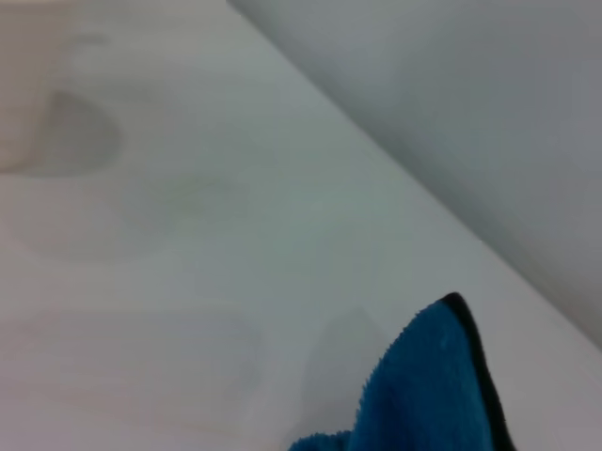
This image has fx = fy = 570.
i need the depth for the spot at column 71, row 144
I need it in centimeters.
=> 28.6 centimeters.
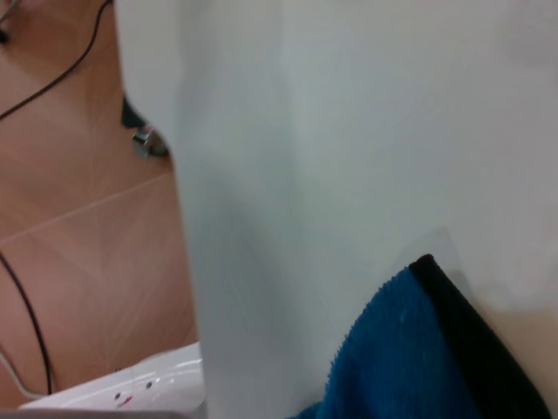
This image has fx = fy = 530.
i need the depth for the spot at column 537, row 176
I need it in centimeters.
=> 21.1 centimeters.
